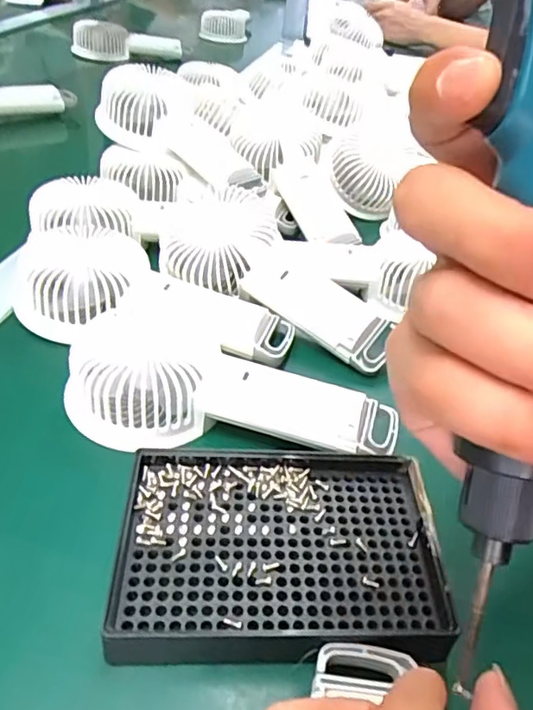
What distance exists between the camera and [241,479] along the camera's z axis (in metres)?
0.28

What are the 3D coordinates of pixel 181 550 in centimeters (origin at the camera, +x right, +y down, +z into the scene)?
(-3.6, 8.4, 24.6)

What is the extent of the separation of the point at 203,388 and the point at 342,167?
293mm

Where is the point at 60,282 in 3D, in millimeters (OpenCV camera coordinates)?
(-126, -44, 353)

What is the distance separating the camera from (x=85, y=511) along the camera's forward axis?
1.994 ft

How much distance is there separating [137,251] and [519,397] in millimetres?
308

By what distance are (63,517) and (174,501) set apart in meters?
0.39

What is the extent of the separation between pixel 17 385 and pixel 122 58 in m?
0.55

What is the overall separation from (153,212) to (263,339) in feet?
0.52

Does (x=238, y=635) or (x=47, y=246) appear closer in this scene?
(x=238, y=635)

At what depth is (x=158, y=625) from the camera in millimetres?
222

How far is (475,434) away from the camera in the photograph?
0.444 feet

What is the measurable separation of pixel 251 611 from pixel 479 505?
0.12 m

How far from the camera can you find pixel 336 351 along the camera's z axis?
14.28 inches

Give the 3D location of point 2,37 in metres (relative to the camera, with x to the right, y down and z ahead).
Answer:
(-0.452, -0.543, 0.983)

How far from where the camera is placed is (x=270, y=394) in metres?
0.30

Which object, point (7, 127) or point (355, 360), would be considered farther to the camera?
point (7, 127)

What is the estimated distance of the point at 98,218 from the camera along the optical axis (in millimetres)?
422

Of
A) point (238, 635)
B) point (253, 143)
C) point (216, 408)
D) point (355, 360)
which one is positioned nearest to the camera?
point (238, 635)

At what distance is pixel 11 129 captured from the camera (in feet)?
2.20

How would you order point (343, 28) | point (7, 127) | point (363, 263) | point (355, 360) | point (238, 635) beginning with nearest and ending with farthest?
point (238, 635) → point (355, 360) → point (363, 263) → point (7, 127) → point (343, 28)

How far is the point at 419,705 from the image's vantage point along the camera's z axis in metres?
0.13
